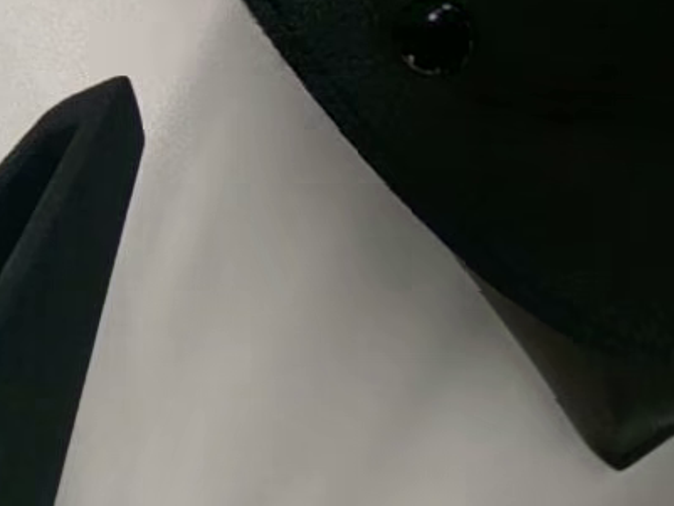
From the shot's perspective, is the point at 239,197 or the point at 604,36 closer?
the point at 604,36

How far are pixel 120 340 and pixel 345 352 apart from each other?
3.6cm

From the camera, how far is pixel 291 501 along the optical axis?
0.190 metres

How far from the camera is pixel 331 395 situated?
0.600 ft

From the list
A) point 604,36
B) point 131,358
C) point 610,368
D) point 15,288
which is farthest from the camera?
point 131,358

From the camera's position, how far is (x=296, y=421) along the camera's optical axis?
185 millimetres

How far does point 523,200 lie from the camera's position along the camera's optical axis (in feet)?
0.420

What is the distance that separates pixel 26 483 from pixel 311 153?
0.274 feet

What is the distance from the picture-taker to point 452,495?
188 millimetres

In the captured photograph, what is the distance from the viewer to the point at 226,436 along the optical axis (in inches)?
7.35

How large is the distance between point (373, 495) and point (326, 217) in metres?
0.050

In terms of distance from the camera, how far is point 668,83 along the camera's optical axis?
0.386ft

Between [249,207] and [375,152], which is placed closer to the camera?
[375,152]

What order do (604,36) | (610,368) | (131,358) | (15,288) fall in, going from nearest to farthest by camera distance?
1. (15,288)
2. (604,36)
3. (610,368)
4. (131,358)

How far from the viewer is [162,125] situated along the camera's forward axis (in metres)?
0.168

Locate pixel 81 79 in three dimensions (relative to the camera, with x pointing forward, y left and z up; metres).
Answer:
(0.166, 0.037, 0.026)

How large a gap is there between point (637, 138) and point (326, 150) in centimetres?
5.8

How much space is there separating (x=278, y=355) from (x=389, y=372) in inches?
0.72

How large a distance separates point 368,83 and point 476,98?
0.013 meters

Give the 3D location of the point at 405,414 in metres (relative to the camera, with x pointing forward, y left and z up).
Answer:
(0.183, -0.012, -0.027)

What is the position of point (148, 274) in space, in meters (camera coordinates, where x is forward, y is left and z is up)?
(0.177, 0.029, -0.003)

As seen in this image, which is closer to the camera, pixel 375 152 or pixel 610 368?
pixel 375 152

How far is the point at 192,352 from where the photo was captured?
0.181 metres
